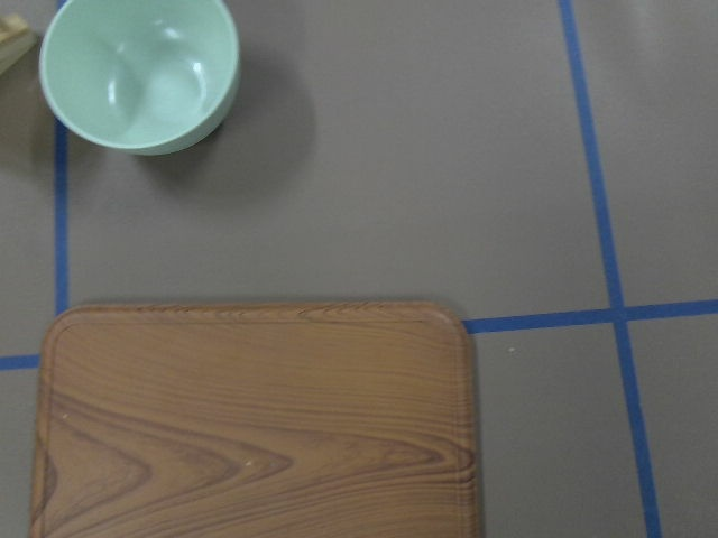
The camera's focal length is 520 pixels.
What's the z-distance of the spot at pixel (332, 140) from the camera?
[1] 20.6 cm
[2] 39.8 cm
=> 2
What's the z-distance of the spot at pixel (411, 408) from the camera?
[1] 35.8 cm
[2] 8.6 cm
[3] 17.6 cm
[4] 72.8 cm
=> 1
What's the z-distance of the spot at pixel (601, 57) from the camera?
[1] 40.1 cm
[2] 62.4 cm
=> 1
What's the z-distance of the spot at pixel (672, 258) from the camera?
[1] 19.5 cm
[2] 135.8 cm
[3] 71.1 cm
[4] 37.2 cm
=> 4
